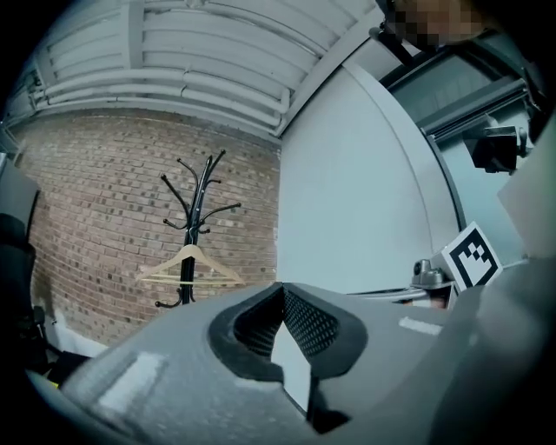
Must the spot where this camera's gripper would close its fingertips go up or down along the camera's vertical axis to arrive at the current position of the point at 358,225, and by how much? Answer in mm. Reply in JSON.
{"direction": "up", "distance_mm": 33}

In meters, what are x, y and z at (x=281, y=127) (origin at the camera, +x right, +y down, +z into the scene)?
(0.019, -0.939, 1.151)

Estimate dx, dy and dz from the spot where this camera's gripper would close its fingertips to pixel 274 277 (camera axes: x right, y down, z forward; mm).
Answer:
(-44, 435, 958)

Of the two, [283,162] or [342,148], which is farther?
[283,162]

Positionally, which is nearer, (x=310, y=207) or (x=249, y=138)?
(x=310, y=207)

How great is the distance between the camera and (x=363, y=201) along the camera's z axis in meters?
0.509

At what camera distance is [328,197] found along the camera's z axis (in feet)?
2.302

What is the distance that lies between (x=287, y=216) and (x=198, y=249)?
0.739m

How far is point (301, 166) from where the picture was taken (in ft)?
3.296

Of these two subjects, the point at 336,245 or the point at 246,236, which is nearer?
the point at 336,245

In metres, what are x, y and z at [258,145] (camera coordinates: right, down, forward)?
(-0.221, -0.804, 1.276)

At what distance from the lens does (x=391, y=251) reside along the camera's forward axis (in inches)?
14.80

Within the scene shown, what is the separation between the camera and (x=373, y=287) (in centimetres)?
40.6

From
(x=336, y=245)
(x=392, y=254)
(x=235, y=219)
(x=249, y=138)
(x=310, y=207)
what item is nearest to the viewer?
(x=392, y=254)

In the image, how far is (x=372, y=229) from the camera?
0.458 m

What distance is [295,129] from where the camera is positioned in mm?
1185

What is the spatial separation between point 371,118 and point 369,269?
712mm

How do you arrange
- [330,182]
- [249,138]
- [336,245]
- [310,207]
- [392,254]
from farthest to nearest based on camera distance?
[249,138] > [310,207] > [330,182] > [336,245] > [392,254]

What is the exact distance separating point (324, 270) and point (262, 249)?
56.8 centimetres

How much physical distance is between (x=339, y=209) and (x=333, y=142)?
1.432ft

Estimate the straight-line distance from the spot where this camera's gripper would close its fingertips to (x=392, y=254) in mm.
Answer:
475

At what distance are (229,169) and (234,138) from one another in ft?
1.266

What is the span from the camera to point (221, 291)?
2.764 feet

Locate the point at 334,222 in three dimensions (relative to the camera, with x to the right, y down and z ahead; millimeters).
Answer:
(282, 11, 643)

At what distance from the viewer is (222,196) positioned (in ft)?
3.272

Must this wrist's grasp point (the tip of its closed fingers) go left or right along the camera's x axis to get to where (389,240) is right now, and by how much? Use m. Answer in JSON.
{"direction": "right", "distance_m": 0.392}

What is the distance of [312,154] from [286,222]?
56.9 cm
